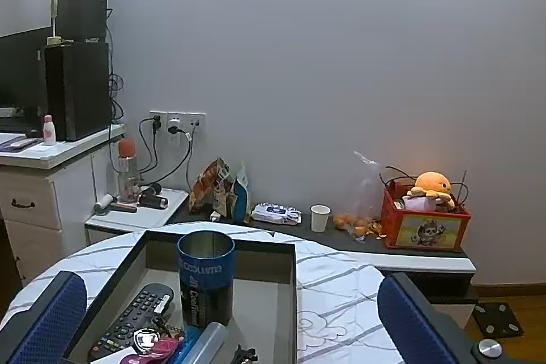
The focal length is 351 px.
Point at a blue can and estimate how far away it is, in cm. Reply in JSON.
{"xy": [207, 278], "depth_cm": 38.2}
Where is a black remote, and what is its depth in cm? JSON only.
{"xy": [132, 321], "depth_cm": 40.3}
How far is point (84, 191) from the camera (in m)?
1.26
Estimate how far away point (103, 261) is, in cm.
55.3
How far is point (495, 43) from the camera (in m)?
1.07
